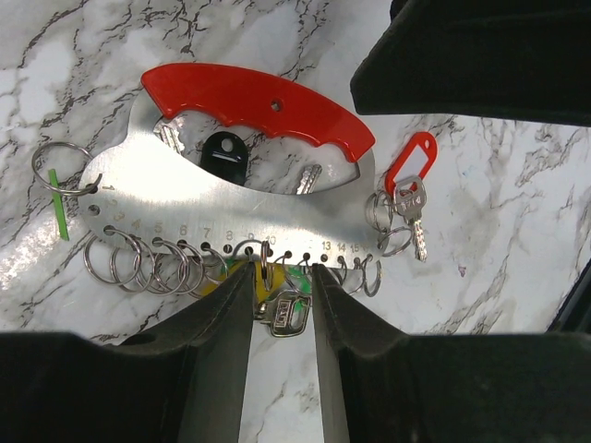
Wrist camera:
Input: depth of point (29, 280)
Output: 0.138 meters.
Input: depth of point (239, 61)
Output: 0.169 meters.
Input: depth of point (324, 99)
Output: 0.185 meters.
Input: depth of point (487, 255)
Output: 0.252 meters.
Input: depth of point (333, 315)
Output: 0.092 meters.
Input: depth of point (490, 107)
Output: 0.096 meters.
